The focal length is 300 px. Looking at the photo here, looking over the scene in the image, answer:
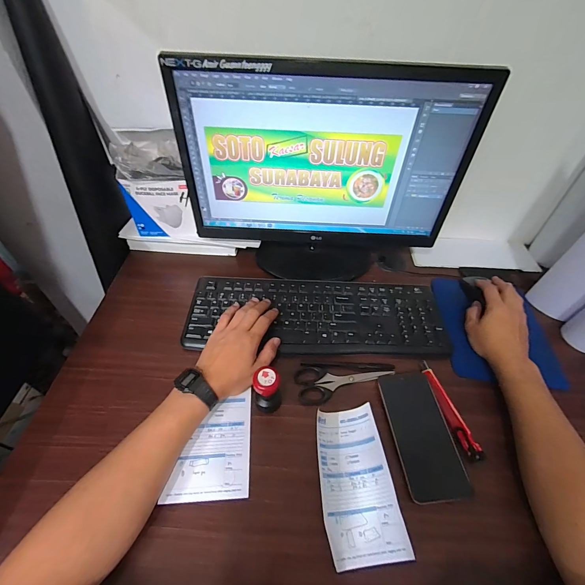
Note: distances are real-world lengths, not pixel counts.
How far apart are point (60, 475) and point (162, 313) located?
26.2cm

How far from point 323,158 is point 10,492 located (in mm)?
583

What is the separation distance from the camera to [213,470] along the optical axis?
0.380 metres

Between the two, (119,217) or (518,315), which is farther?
(119,217)

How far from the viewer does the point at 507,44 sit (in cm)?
52.8

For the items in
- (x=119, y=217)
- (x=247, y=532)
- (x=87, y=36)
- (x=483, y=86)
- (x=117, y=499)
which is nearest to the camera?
(x=117, y=499)

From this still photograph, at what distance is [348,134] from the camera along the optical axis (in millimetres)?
434

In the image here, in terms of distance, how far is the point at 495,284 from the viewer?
53.0cm

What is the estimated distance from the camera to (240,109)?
418mm

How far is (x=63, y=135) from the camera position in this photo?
19.60 inches

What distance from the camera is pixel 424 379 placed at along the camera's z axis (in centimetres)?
45.4

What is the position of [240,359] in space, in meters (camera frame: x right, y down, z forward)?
(-0.075, 0.095, 0.430)

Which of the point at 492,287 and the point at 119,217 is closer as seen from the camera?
the point at 492,287

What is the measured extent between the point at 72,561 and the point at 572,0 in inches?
38.00

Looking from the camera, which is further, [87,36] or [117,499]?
[87,36]

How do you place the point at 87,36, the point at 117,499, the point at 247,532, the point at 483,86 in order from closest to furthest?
the point at 117,499 < the point at 247,532 < the point at 483,86 < the point at 87,36

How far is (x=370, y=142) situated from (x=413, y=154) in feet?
0.221

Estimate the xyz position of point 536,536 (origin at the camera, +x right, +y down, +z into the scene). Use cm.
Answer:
(27.9, 28.0, 34.5)

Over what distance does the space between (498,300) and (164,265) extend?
2.108 feet

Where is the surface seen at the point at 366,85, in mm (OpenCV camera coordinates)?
(95, -268, 389)

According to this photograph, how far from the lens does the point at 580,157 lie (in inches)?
21.69

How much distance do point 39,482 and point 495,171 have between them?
896 mm

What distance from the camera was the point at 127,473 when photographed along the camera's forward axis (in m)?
0.327
